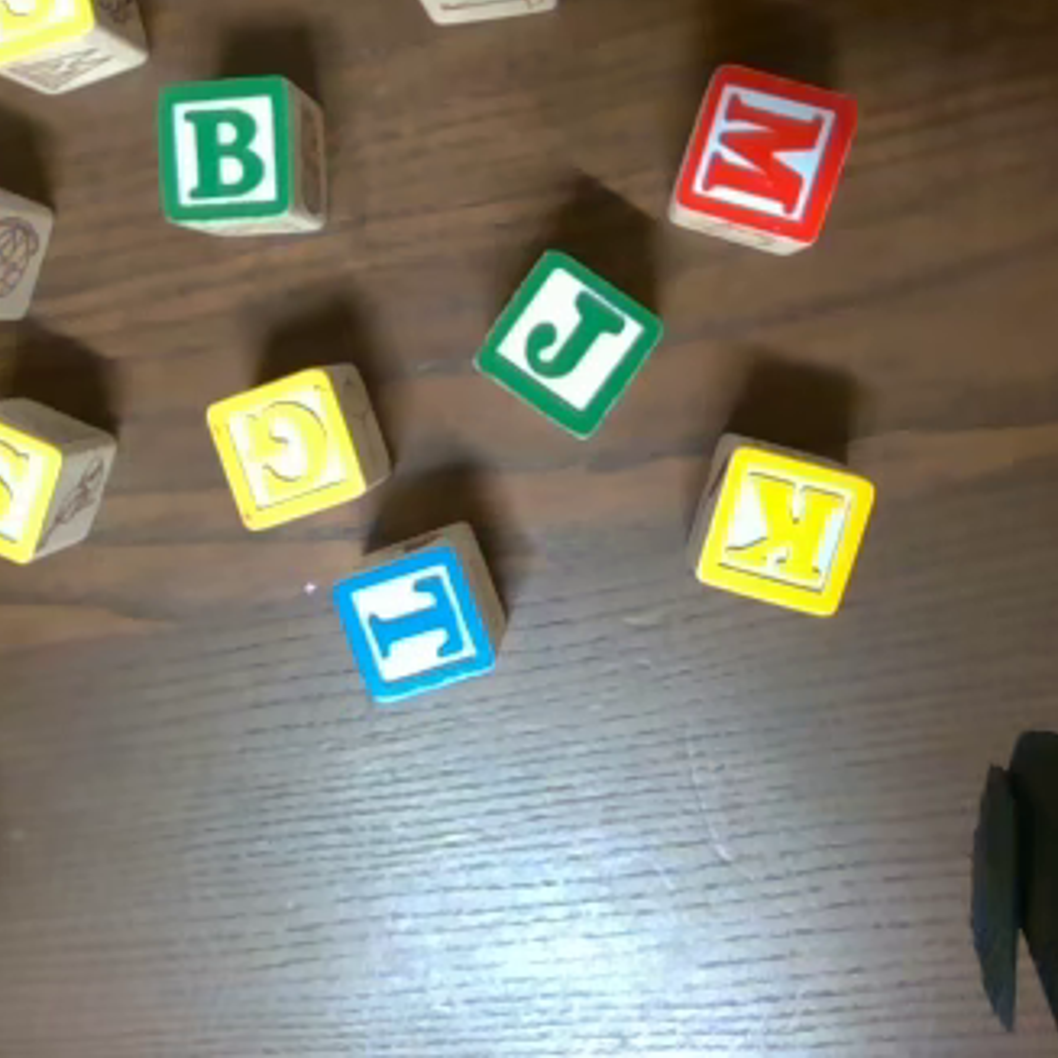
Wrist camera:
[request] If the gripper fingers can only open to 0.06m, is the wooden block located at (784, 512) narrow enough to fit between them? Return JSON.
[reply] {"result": true}
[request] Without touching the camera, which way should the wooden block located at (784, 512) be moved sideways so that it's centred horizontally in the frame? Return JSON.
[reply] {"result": "left"}
